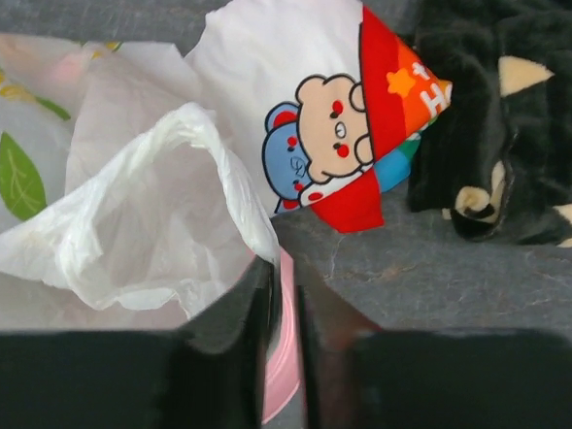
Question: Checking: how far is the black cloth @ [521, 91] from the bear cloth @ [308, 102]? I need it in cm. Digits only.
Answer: 19.9

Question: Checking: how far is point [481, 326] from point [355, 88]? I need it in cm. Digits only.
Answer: 27.9

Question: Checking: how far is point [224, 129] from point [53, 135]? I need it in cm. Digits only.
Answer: 13.6

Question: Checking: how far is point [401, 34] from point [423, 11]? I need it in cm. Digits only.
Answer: 3.2

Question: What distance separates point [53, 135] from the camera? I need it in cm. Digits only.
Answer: 24.1

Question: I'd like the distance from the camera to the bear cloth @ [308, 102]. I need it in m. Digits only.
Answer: 0.332

